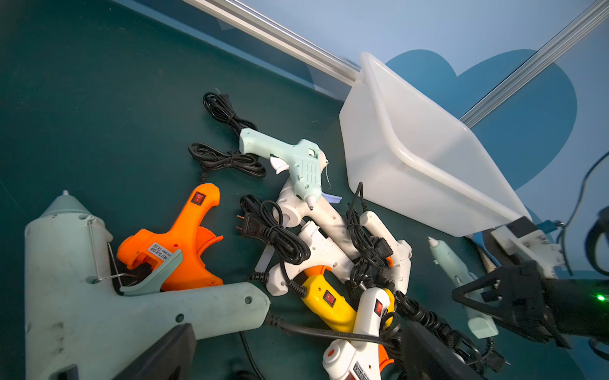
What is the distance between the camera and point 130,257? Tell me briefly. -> Looks like 169 millimeters.
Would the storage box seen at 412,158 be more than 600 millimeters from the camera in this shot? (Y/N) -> N
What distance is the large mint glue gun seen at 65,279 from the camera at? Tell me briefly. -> It's 132 millimeters away.
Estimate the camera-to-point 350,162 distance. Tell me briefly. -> About 382 millimeters from the camera.
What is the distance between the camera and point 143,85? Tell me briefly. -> Close to 276 millimeters.
